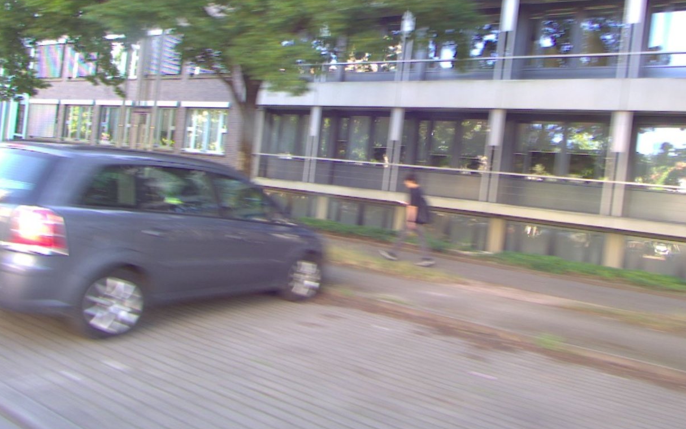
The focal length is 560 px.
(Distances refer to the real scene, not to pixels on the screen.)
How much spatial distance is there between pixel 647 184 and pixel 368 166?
32.9ft

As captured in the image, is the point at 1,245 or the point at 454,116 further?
the point at 454,116

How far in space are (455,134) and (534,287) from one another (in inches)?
424

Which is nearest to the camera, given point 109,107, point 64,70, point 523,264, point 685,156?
point 523,264

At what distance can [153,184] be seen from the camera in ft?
21.2

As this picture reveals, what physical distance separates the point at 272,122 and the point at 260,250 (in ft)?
63.0

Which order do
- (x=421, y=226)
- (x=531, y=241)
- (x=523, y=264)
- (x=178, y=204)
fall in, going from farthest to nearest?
(x=531, y=241)
(x=523, y=264)
(x=421, y=226)
(x=178, y=204)

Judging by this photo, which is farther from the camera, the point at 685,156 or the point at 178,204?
the point at 685,156

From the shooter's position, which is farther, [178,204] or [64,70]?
[64,70]

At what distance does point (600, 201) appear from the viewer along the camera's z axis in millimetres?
16546

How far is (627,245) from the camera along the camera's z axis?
15.9m

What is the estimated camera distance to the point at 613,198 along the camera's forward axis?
637 inches

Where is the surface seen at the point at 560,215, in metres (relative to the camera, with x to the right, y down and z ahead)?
(6.43, 0.01, 15.97)

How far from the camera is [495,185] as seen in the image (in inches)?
682

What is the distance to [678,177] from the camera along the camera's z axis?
1531 centimetres

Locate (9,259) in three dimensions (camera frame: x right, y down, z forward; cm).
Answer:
(-250, 32, 444)

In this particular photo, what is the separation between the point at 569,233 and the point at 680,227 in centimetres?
343

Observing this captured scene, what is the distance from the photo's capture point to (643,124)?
15888 millimetres

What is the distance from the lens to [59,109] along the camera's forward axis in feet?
116

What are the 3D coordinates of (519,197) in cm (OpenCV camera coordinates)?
(585, -54, 1807)

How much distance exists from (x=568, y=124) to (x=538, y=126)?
965 mm

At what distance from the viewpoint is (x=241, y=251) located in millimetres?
6073

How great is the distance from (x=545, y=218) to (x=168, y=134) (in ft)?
65.5
